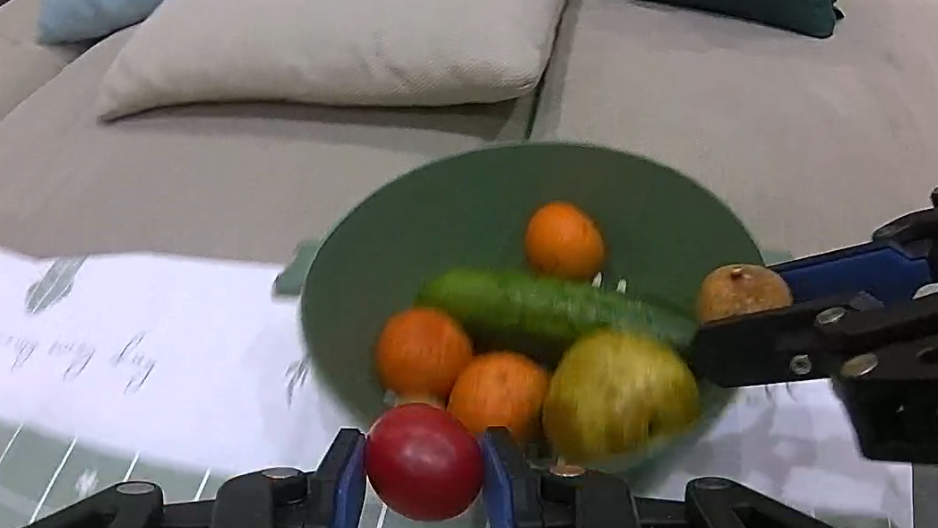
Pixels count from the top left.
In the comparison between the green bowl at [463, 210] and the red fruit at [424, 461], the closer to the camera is the red fruit.
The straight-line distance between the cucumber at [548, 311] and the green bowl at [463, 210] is 7 cm.
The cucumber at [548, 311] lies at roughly 30 cm from the camera.
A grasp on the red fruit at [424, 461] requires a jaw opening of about 3 cm.
